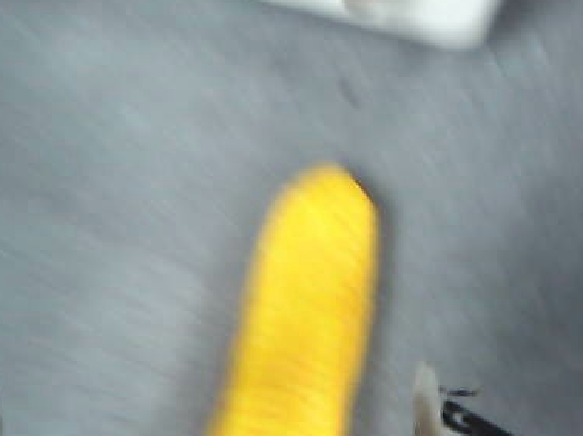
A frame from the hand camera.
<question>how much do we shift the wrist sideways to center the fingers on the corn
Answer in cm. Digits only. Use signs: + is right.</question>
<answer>+2.2</answer>
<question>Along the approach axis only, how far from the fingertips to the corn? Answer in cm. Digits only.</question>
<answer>6.4</answer>
